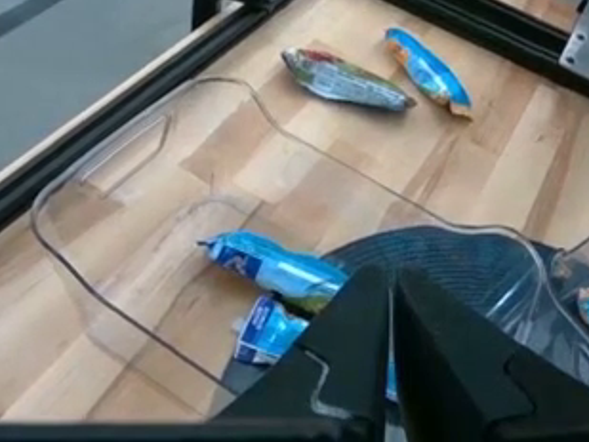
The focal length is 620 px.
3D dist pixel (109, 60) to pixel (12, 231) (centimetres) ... 148.7
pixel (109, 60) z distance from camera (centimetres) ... 180.4
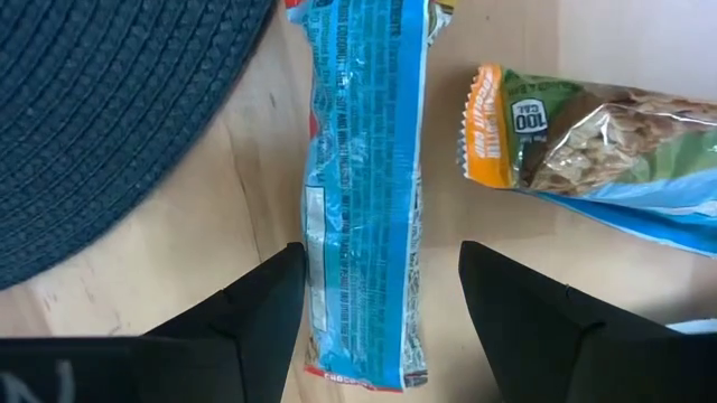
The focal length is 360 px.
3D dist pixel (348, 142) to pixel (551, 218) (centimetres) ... 7.0
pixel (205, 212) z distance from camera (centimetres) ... 11.4
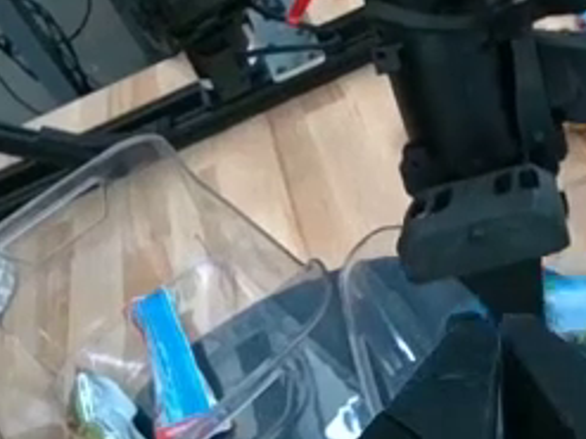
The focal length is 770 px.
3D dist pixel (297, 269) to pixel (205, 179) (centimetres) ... 16.8
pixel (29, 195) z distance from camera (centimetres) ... 73.2
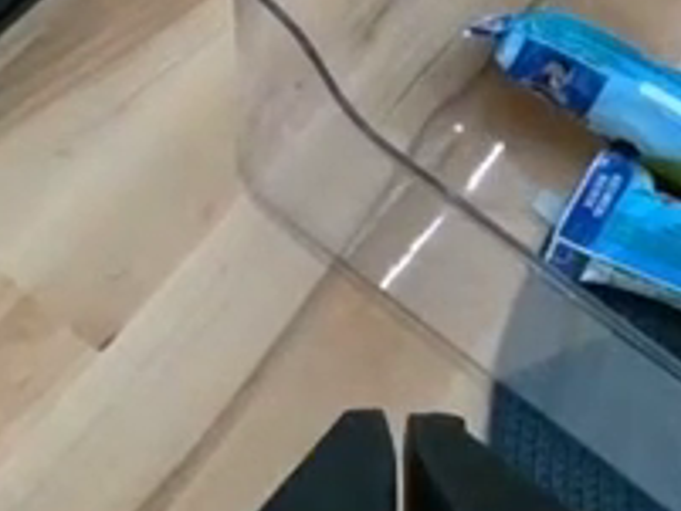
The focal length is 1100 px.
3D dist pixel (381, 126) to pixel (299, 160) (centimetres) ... 3.1
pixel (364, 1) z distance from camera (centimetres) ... 38.6
